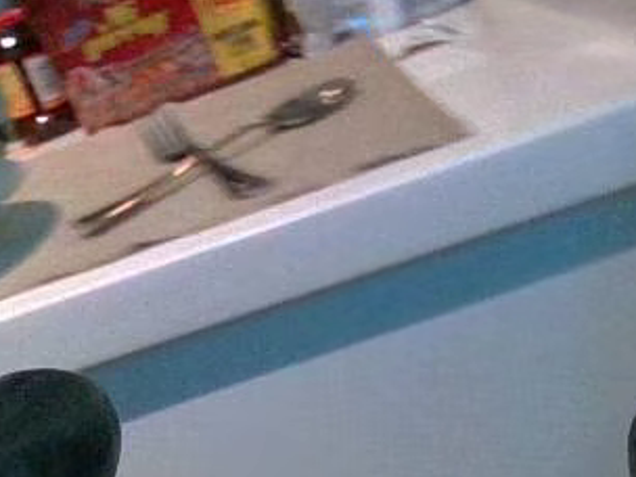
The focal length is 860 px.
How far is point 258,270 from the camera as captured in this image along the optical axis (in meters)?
0.357

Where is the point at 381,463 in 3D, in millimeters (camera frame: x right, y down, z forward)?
(32, 112, 415)

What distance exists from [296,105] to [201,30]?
0.602 ft

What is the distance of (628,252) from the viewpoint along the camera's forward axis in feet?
1.259

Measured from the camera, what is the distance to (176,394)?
1.275 feet

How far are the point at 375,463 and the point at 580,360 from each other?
11.1 centimetres

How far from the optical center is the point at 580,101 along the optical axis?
0.363m

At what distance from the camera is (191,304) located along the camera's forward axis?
0.359 m

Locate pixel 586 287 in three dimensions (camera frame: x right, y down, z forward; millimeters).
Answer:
(122, 23, 389)

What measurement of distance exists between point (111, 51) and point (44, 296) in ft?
1.184

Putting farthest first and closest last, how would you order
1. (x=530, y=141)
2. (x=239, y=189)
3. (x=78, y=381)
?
(x=239, y=189) > (x=530, y=141) > (x=78, y=381)

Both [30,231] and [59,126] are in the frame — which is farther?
[59,126]

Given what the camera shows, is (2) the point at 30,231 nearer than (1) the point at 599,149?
No

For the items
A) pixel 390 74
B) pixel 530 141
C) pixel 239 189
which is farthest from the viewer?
pixel 390 74

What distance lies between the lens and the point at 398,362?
0.394 m

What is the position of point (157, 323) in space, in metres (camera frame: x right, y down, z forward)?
(-0.068, 0.036, 0.360)

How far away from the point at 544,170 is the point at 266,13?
0.384 metres

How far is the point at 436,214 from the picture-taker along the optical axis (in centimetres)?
35.5

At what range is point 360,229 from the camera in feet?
1.163

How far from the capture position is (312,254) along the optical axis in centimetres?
35.6

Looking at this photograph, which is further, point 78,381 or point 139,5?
point 139,5

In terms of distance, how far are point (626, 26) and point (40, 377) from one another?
40.2 cm

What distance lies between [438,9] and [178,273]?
1.262 feet
